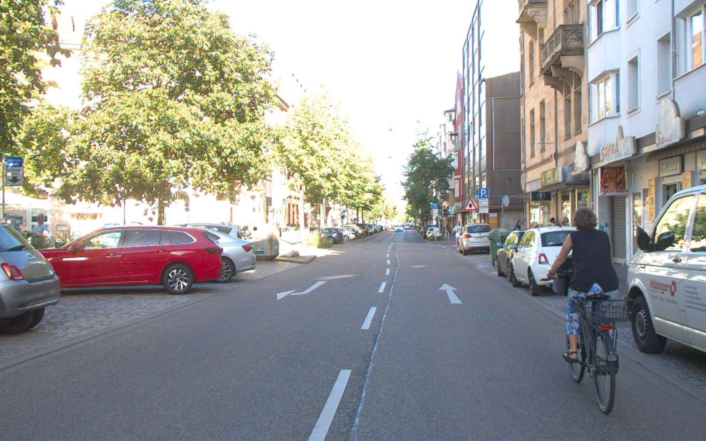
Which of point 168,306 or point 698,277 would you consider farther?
point 168,306

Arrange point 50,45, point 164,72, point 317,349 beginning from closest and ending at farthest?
1. point 317,349
2. point 50,45
3. point 164,72

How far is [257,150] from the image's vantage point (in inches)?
995

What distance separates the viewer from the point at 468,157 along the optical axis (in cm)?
7855

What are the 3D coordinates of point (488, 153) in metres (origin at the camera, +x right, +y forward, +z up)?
(12.33, 60.46, 5.79)

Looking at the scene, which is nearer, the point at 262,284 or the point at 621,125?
the point at 262,284

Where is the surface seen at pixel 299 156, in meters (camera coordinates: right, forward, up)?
(-3.90, 48.33, 4.48)

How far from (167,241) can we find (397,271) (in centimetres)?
1033

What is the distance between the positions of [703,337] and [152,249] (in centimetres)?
1129

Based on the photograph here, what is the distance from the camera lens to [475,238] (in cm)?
3507

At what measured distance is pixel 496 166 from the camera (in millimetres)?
60411

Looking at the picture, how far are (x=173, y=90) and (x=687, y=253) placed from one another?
22633 millimetres

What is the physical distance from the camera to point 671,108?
15.5 metres

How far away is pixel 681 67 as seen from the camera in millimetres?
17364

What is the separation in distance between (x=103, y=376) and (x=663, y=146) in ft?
47.5

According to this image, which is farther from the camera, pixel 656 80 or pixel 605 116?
pixel 605 116

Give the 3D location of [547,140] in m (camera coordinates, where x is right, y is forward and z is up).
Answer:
(10.09, 34.41, 3.94)

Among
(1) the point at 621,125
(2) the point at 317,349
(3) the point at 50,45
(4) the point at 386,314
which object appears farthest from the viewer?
(1) the point at 621,125

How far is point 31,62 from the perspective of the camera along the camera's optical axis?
10.8 meters

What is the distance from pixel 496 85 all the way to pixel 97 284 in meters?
51.5

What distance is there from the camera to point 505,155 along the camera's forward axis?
6034cm

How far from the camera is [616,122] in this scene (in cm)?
2229

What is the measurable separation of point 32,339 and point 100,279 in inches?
222
